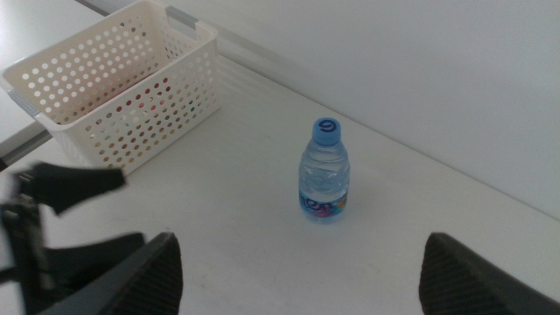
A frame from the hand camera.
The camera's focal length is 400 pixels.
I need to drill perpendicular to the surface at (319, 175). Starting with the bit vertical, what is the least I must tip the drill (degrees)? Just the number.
81

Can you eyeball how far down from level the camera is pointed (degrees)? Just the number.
50

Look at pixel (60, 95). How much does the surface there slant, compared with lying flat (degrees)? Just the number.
90

